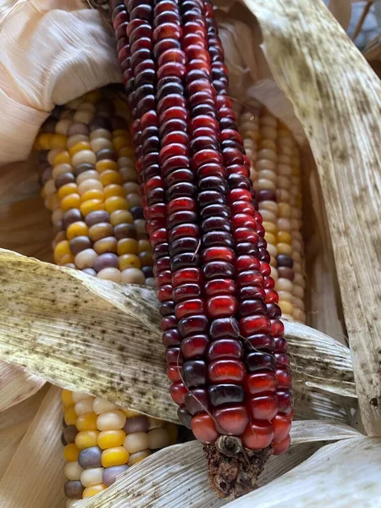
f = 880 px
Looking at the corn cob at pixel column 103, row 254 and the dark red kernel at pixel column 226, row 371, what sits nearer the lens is the dark red kernel.
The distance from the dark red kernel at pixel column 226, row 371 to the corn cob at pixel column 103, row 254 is 0.069 metres.
